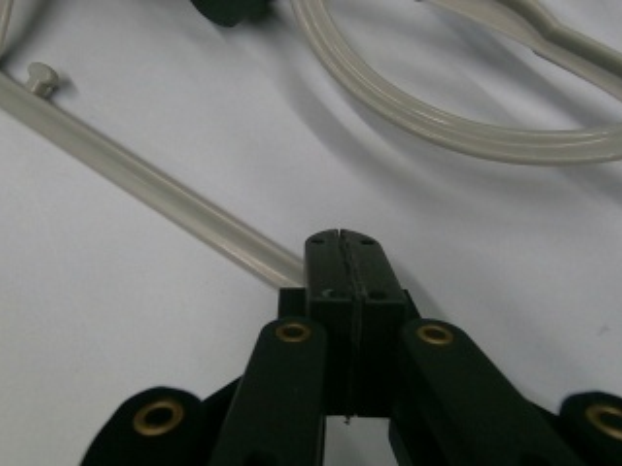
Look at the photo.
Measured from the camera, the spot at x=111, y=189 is 147 millimetres away.
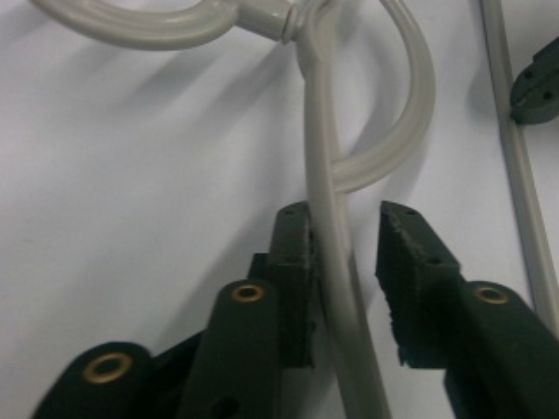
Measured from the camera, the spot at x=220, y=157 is 134 millimetres away.
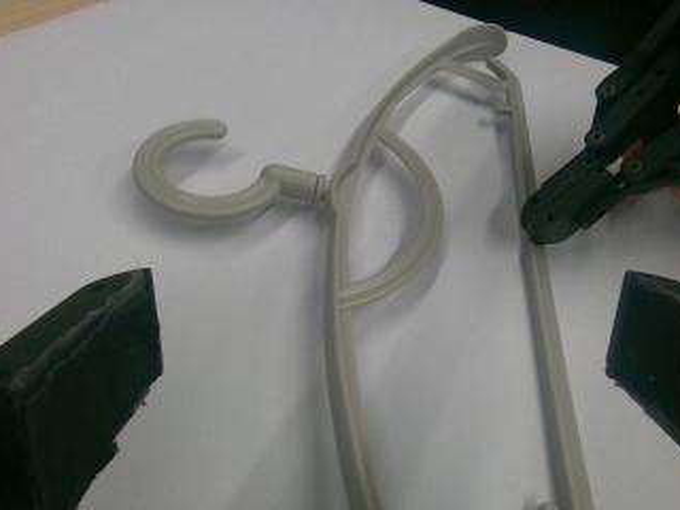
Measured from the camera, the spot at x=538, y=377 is 177 millimetres away.
